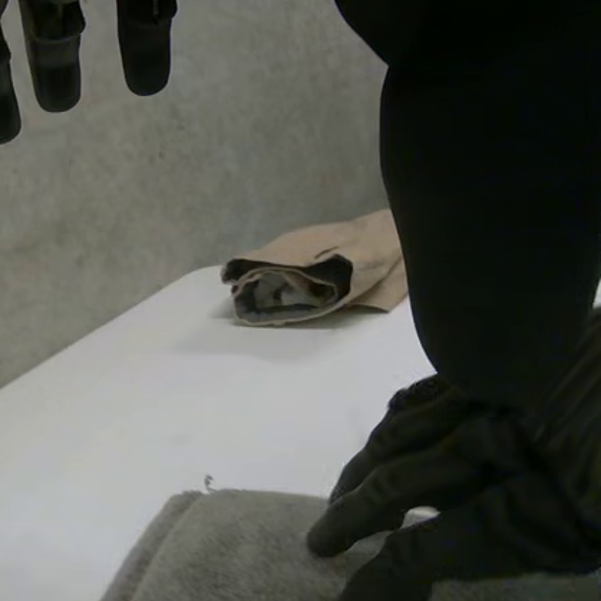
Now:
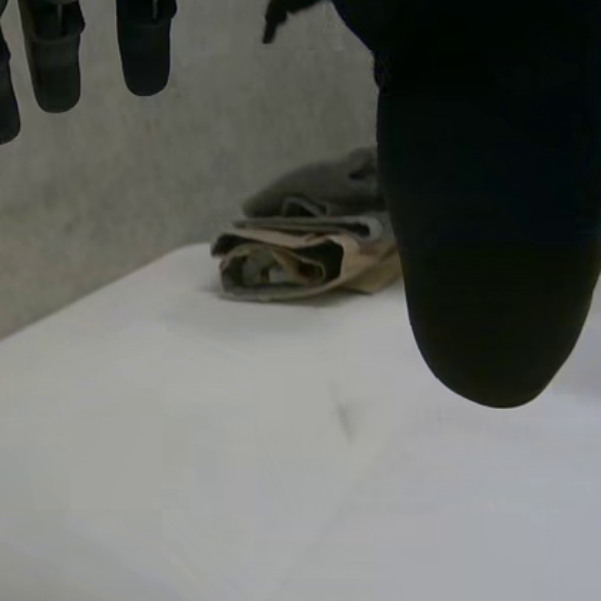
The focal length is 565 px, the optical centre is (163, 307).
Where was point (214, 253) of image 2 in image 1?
[225, 279]
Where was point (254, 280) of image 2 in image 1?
[267, 303]
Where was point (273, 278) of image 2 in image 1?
[285, 301]
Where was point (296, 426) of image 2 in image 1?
[322, 456]
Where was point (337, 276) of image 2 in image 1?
[348, 292]
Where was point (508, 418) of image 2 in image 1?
hidden
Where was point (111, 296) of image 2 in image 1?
[125, 326]
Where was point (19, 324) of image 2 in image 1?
[36, 361]
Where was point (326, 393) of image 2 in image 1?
[349, 420]
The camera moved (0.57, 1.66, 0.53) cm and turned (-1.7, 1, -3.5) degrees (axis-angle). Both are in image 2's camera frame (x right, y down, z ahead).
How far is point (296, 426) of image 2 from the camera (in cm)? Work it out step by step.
In image 1: (322, 456)
Lens distortion: small
Corrected for the turn = (322, 456) rotated by (1.7, -1, 3.5) degrees = (302, 447)
Disparity in y = 447 - 426 = 21 px
Pixels from centre = 447 - 307 = 140 px
Depth = (focal length * move down - pixels from centre * move ahead) / disparity = (565 * 1.66 - 140 * 0.53) / 21 = (937.9 - 74.2) / 21 = 863.7 / 21 = 41.1 cm
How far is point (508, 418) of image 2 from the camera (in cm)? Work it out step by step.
In image 1: hidden, so can't triangulate
Depth ~ 36.1 cm
